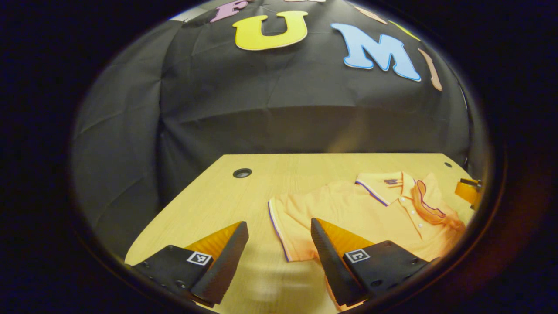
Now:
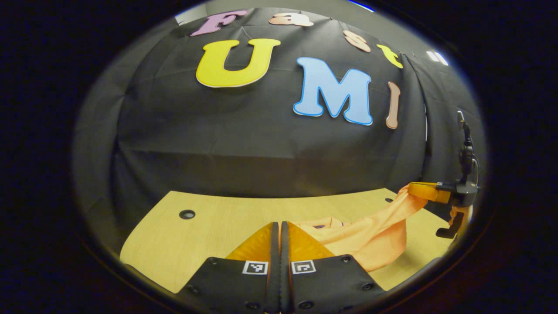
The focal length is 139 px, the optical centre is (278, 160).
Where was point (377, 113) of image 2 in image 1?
[422, 72]
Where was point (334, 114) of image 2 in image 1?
[384, 68]
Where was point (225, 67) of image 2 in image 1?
[263, 34]
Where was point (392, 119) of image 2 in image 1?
[436, 81]
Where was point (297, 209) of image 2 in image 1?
[363, 163]
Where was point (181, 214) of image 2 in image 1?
[235, 174]
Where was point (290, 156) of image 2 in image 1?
[351, 106]
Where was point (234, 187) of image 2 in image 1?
[294, 143]
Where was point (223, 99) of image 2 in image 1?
[271, 57]
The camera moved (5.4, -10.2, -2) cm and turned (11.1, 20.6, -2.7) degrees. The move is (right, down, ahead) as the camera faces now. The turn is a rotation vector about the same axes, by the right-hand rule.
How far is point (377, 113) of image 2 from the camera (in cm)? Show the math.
Match in image 1: (422, 72)
Lens distortion: too large to triangulate
Estimated depth ≈ 58.0 cm
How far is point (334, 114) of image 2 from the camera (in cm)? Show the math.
Match in image 1: (384, 68)
Lens distortion: too large to triangulate
Estimated depth ≈ 53.5 cm
